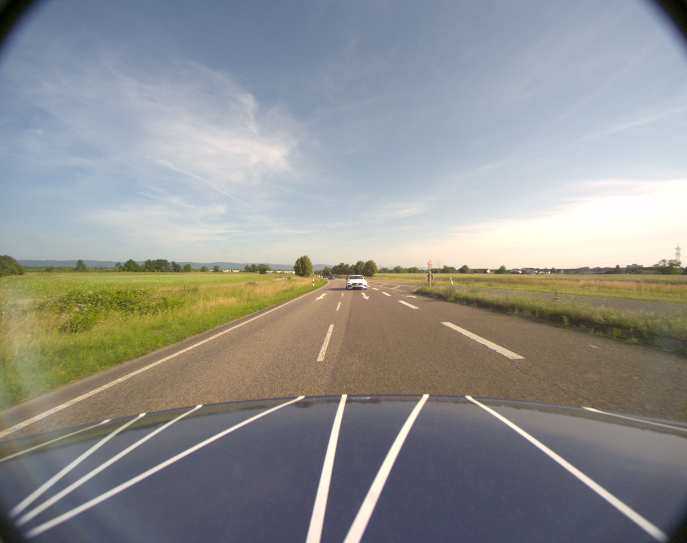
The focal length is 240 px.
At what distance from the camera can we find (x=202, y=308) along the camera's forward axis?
37.4 feet

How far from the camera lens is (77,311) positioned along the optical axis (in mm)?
9078

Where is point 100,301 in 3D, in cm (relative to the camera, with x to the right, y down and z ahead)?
(-999, 111, 986)

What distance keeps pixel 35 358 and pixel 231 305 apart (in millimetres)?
7904

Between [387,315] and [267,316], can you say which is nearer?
[387,315]

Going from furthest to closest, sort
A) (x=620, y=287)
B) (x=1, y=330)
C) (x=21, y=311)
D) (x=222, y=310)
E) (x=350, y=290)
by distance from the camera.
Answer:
(x=620, y=287) → (x=350, y=290) → (x=222, y=310) → (x=21, y=311) → (x=1, y=330)

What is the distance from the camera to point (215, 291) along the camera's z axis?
1815 cm

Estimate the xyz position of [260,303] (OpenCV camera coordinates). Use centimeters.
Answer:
(-483, 170, 1385)

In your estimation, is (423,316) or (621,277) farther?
(621,277)

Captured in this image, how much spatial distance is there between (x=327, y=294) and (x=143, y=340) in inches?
520

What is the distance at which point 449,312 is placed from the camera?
9.61m

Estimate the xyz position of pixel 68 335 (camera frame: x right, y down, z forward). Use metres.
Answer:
(-8.45, 1.87, 7.37)

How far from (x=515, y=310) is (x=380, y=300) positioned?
714 centimetres

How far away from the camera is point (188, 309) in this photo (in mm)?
11702

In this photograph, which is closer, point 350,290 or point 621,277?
point 350,290

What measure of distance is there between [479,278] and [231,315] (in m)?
44.1

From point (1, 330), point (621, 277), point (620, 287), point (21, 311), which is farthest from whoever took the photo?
point (621, 277)

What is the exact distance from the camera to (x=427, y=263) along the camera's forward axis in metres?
35.2

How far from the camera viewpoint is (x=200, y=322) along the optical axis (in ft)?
30.1

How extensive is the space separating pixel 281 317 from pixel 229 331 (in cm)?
234

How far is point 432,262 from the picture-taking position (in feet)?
115

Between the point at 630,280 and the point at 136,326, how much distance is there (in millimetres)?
45876

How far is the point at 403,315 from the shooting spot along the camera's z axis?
9.24 metres
